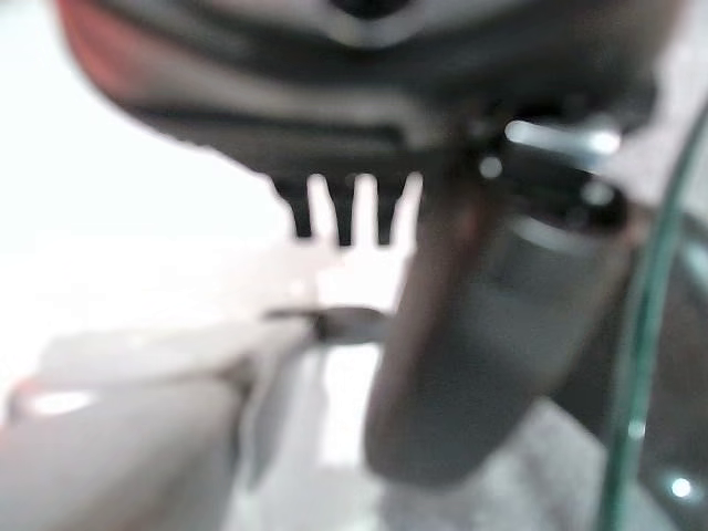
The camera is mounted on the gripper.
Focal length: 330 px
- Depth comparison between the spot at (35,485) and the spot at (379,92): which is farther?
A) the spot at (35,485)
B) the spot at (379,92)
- A)
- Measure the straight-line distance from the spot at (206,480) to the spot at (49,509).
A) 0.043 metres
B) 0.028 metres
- B)
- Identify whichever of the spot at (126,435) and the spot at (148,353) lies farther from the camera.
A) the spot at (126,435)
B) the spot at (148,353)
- B)
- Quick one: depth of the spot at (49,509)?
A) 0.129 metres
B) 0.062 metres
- B)
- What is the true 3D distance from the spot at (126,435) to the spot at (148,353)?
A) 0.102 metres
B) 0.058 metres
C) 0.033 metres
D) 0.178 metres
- B)
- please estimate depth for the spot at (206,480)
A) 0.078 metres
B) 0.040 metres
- A)
